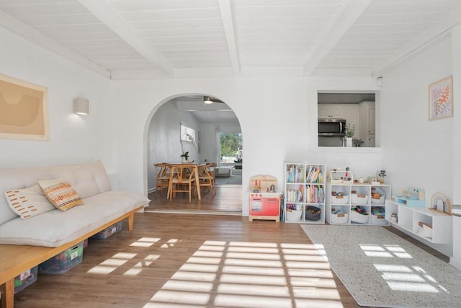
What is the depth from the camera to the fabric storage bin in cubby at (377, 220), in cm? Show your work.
Edge pixels: (369, 220), (387, 222)
Physical size across the line of sight ≈ 26.3 cm
Size in pixels = √((387 - 369)² + (222 - 220)²) = 18 px
Focal length ≈ 240 px
Distance from the camera = focal length × physical size / size in pixels = 240 × 26.3 / 18 = 350.7 cm
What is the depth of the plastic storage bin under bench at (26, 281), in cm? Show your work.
Edge pixels: (37, 266), (15, 293)
Physical size across the line of sight ≈ 27.5 cm
Size in pixels = √((37 - 15)² + (293 - 266)²) = 35 px
Distance from the camera = focal length × physical size / size in pixels = 240 × 27.5 / 35 = 188.6 cm
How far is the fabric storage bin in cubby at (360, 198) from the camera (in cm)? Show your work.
Edge pixels: (351, 198), (368, 199)
Physical size across the line of sight ≈ 25.8 cm
Size in pixels = √((368 - 351)² + (199 - 198)²) = 17 px
Distance from the camera = focal length × physical size / size in pixels = 240 × 25.8 / 17 = 364.2 cm
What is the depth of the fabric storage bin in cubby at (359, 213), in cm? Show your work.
Edge pixels: (350, 215), (369, 215)
Physical size across the line of sight ≈ 27.8 cm
Size in pixels = 369 - 350 = 19 px
Distance from the camera = focal length × physical size / size in pixels = 240 × 27.8 / 19 = 351.2 cm
